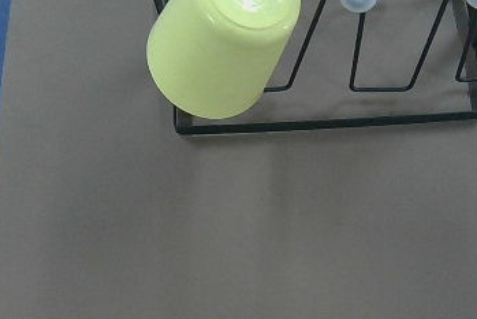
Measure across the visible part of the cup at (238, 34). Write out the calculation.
Real size ≈ 6.4 cm
Endpoints: (170, 0), (280, 55)
Size in the image = √((280 - 170)² + (55 - 0)²) = 123 px
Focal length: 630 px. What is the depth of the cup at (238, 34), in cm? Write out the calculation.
Distance = focal length × real size / size in the image = 630 × 6.4 / 123 = 32.8 cm
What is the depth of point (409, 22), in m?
0.478
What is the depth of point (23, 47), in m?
0.485
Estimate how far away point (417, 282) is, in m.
0.439
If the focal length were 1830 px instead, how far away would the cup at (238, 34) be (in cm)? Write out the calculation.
Distance = focal length × real size / size in the image = 1830 × 6.4 / 123 = 95.2 cm
